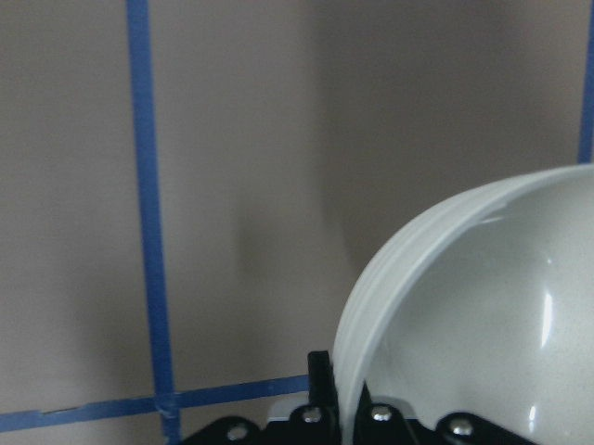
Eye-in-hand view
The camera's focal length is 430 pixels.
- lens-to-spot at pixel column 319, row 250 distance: 9.1 inches.
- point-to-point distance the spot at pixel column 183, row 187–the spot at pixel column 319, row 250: 3.1 inches.
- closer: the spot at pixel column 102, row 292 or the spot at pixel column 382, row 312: The spot at pixel column 382, row 312.
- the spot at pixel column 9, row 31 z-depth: 7.5 inches.
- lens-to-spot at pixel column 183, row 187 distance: 8.4 inches.
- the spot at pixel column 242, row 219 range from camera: 8.7 inches.
